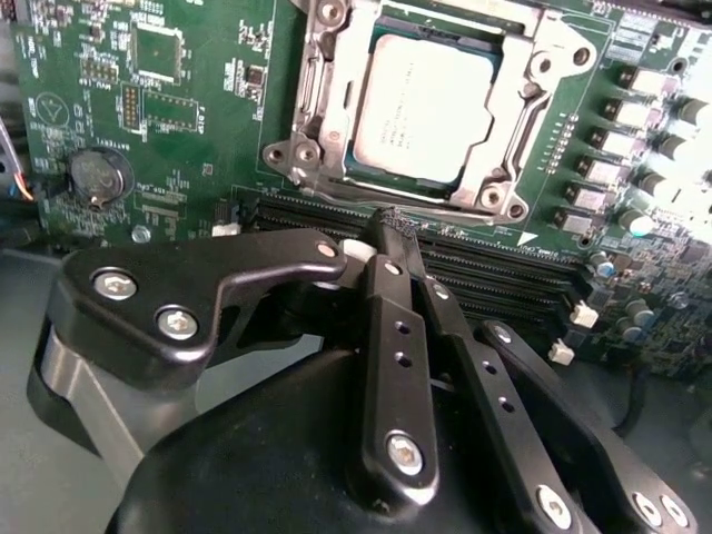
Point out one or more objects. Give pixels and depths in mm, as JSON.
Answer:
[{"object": "round coin battery", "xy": [95, 177], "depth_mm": 168}, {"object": "cpu cover", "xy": [333, 79], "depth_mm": 145}, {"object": "green board", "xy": [210, 90], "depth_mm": 156}]

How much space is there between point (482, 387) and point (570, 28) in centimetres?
12.0

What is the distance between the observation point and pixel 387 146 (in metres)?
0.153

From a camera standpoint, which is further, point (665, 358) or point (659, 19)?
point (665, 358)

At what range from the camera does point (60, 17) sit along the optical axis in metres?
0.147

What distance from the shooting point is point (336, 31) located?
139 millimetres

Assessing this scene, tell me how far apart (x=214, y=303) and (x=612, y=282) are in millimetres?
169

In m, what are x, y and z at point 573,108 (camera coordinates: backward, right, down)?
(-0.151, 0.076, -0.054)

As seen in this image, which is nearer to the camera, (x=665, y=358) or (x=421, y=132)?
(x=421, y=132)

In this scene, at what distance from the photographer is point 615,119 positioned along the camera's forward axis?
0.479 feet

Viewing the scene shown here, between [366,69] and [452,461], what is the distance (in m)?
0.119

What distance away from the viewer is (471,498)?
0.070 meters

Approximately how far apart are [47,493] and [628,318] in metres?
0.214

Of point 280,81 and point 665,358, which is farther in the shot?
point 665,358

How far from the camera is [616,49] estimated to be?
14.2cm

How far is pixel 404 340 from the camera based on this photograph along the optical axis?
0.288 ft

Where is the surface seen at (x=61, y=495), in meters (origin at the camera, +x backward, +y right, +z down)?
(-0.109, -0.074, 0.058)

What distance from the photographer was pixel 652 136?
0.154 m
